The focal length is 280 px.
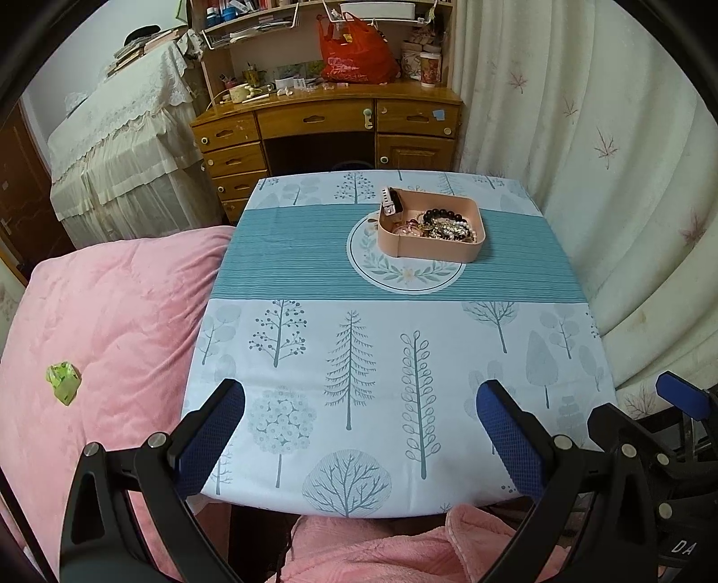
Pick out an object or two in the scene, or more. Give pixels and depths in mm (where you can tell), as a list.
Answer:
- pink quilt [103, 314]
- wooden desk [323, 126]: 957 mm
- watch [389, 202]: 440 mm
- table [314, 359]: 354 mm
- red bag [355, 54]
- pink tray [429, 247]: 414 mm

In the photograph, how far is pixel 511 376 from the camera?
1.054 ft

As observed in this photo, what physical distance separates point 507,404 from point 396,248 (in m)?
0.363

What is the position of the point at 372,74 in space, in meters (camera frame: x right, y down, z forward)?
(0.066, -0.981, 0.876)

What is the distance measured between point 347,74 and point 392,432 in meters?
1.280

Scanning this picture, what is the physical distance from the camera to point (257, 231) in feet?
1.638

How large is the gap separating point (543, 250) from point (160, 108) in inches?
61.60

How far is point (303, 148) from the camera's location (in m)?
1.342

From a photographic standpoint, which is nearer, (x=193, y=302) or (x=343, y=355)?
(x=343, y=355)

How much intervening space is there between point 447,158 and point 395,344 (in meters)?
1.022

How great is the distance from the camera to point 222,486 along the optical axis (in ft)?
0.856

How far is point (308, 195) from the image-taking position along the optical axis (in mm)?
552

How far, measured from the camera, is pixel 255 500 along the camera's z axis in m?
0.254

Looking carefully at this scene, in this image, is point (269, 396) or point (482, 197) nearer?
point (269, 396)

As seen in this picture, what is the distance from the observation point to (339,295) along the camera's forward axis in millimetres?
406

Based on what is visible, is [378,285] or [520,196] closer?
[378,285]

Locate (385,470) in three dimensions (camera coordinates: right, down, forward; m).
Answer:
(0.033, 0.190, 0.274)

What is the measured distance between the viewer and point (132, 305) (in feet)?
1.889
